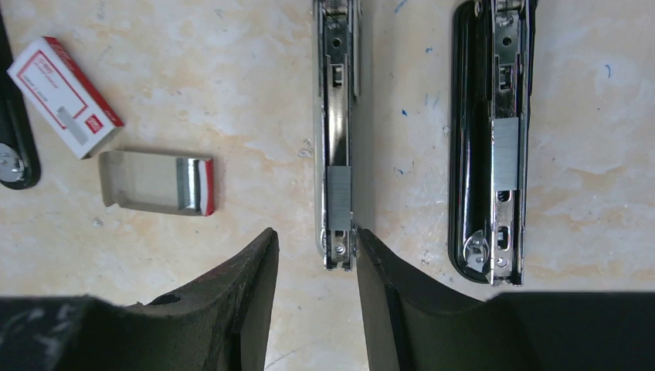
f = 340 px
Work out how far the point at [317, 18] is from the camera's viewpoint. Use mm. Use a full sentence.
Along the camera's viewing axis, the point at [317, 18] is 161 mm out.
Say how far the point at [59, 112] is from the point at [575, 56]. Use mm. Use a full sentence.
A string stretched from the point at [59, 112] to the point at [575, 56] would measure 307 mm.
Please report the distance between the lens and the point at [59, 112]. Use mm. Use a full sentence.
The point at [59, 112] appears at a camera distance of 216 mm.
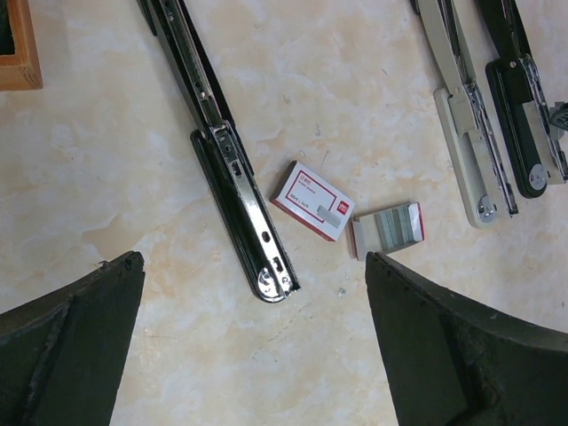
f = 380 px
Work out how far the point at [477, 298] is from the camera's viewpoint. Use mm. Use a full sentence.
Along the camera's viewing axis, the point at [477, 298] is 426 mm out.
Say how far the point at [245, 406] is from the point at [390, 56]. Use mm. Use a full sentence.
A string stretched from the point at [245, 406] to the point at [390, 56] would measure 338 mm.
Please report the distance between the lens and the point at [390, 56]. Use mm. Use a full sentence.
The point at [390, 56] appears at a camera distance of 363 mm.
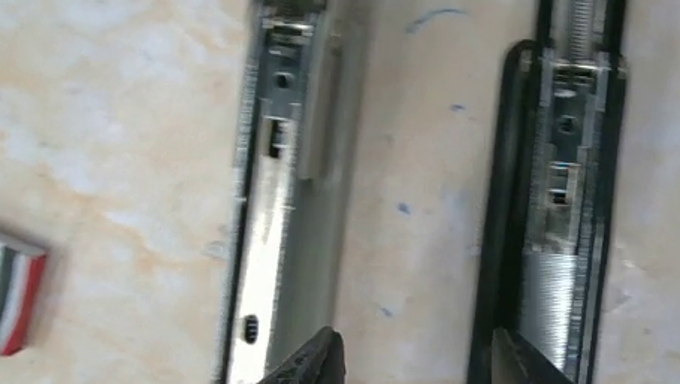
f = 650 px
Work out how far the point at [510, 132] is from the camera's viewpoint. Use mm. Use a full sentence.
Along the camera's viewing axis, the point at [510, 132] is 188 mm out.
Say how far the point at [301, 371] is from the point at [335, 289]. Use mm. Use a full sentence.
A string stretched from the point at [301, 371] to the point at [335, 289] would measure 101 mm.
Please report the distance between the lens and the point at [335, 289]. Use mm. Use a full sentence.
The point at [335, 289] appears at a camera distance of 213 mm.
